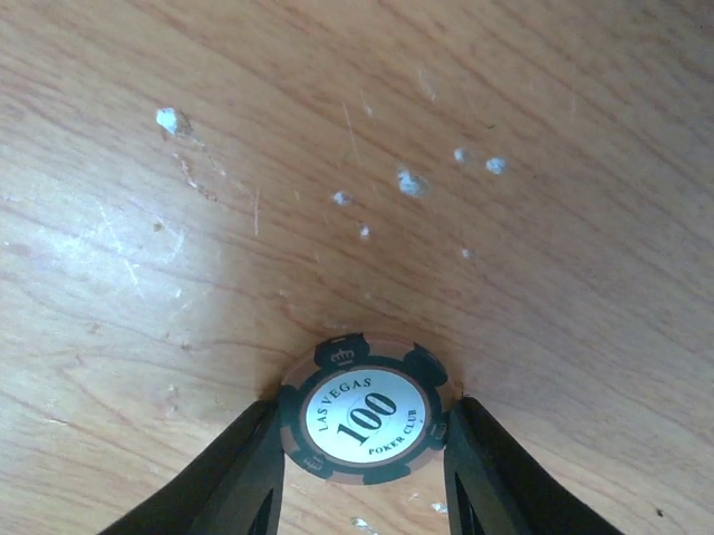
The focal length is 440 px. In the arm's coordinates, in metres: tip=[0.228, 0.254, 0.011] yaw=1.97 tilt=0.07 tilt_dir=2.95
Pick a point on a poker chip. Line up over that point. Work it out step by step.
Poker chip: pixel (365, 400)
Spot straight below the gripper: (362, 421)
Offset right in the picture ~ 0.000 m
Offset up in the picture ~ 0.011 m
Picture right, in the arm's axes = (cos(yaw), sin(yaw)) = (cos(1.97), sin(1.97)) = (-0.389, 0.921)
Picture up, in the arm's axes = (-sin(yaw), cos(yaw)) = (-0.921, -0.389)
Move = offset right * picture right + offset up * picture up = 0.000 * (-0.389, 0.921) + 0.011 * (-0.921, -0.389) = (-0.010, -0.004) m
New position = tip + move = (0.228, 0.254) + (-0.010, -0.004) = (0.218, 0.250) m
Distance to move = sqrt((-0.010)**2 + (-0.004)**2) = 0.011 m
Lined up before the move (within 0.02 m)? 0.011 < 0.02, so yes
